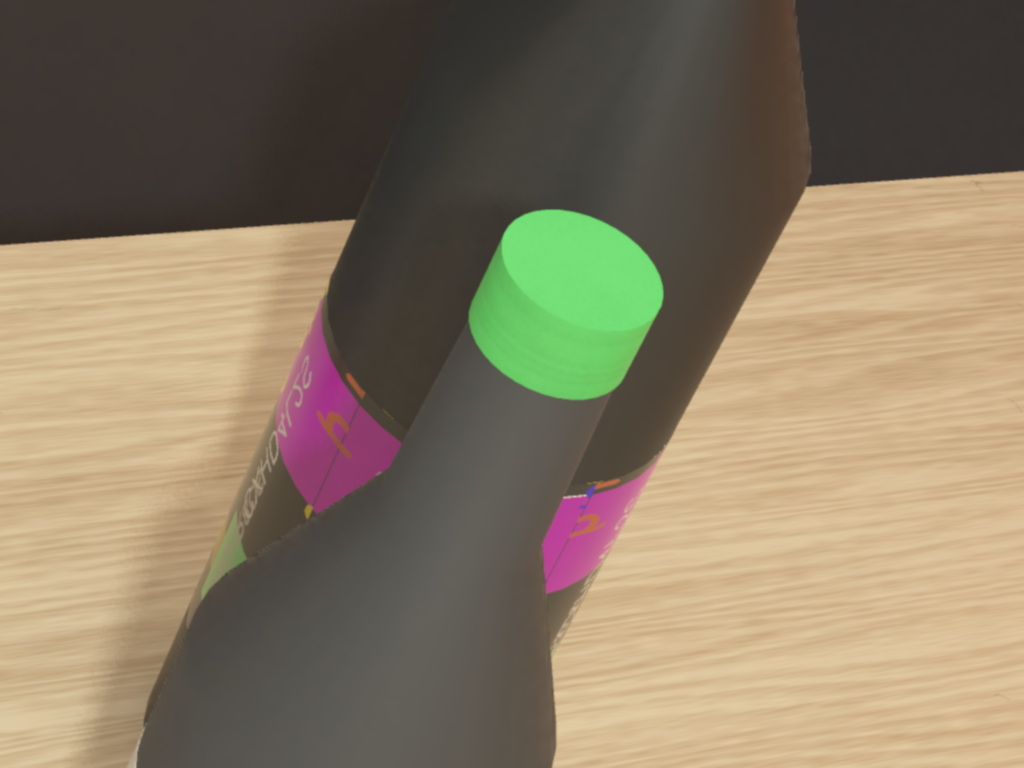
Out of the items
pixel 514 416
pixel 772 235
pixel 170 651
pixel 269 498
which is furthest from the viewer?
pixel 170 651

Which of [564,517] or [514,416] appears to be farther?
[564,517]

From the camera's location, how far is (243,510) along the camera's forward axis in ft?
2.777

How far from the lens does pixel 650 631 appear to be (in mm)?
998

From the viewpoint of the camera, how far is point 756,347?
3.630 ft

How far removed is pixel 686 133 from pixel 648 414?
79mm

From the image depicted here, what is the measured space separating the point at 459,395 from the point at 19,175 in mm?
898

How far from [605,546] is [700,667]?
0.174 metres

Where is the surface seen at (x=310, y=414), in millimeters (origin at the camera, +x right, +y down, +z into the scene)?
(-47, 7, 811)

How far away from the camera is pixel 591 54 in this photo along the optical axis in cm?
73.1

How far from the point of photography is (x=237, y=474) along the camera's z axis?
98.4cm

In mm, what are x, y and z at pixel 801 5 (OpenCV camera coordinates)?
(226, -296, 2742)

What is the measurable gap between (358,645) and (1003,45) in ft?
7.292

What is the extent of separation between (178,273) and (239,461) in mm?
75

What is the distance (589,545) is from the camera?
81.8cm

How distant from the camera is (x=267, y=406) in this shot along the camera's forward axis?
3.308ft

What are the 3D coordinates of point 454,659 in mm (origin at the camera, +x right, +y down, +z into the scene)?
(-11, 51, 644)

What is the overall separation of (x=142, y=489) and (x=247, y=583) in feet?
0.994

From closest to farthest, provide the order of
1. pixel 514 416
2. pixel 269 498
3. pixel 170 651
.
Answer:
pixel 514 416 < pixel 269 498 < pixel 170 651

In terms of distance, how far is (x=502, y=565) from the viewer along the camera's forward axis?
2.095ft

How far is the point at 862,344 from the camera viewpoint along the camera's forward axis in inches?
44.35

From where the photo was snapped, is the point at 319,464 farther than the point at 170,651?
No
